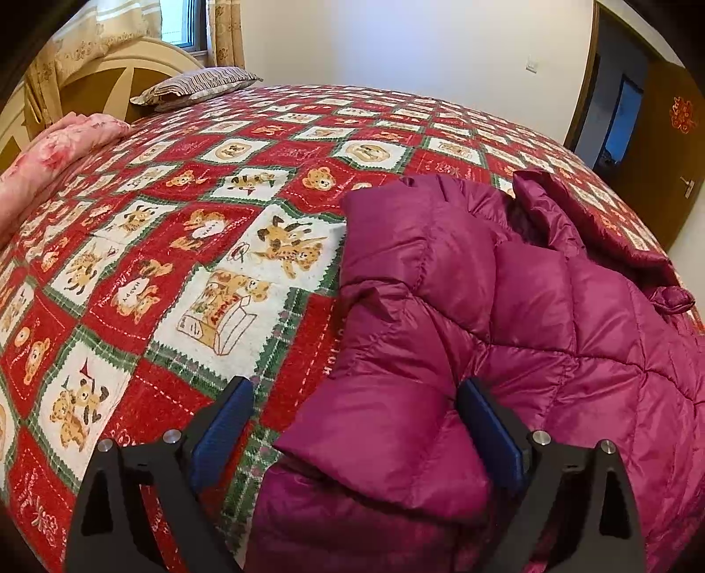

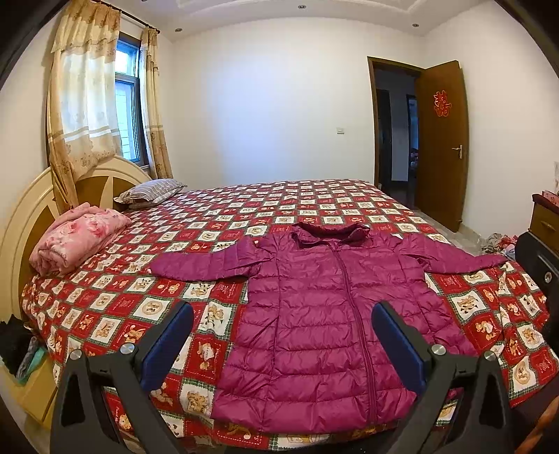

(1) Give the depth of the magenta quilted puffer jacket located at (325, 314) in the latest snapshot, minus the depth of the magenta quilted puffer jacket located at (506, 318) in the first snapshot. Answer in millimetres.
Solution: 267 mm
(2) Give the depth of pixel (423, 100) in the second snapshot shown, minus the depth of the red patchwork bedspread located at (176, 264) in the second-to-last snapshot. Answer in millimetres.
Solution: 1720 mm
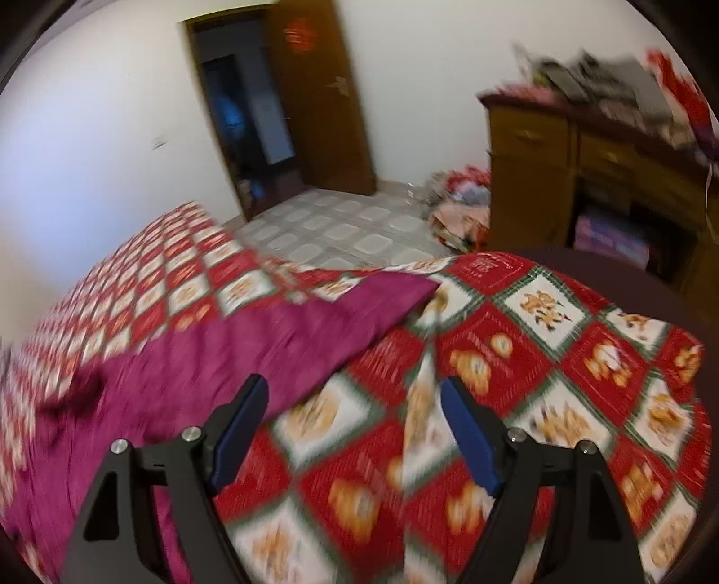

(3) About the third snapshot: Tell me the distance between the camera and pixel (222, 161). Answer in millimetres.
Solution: 1859 mm
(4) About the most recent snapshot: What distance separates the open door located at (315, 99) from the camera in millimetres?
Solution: 1741 mm
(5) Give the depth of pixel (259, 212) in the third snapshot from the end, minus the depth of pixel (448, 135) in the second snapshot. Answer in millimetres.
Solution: -1480 mm
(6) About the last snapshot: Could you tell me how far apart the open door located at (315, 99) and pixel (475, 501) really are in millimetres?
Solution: 2433 mm
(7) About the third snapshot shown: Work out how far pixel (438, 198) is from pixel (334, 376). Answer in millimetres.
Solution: 1438 mm
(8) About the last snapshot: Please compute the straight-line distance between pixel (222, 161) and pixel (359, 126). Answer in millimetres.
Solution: 1137 mm
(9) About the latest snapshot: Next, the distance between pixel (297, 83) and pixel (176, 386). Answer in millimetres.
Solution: 2442 mm
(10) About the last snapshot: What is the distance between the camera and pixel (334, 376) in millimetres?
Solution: 228 mm
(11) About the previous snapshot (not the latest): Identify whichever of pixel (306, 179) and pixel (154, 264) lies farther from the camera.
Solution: pixel (306, 179)
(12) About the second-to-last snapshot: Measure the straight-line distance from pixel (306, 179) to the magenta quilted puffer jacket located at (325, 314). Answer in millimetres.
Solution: 2242 mm
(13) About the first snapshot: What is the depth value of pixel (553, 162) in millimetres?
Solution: 445 mm
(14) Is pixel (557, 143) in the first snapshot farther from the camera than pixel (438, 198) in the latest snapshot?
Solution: no
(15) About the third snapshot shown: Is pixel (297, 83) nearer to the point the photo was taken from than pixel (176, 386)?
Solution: no
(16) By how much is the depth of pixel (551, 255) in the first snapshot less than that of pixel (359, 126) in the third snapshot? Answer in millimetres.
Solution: 1587 mm
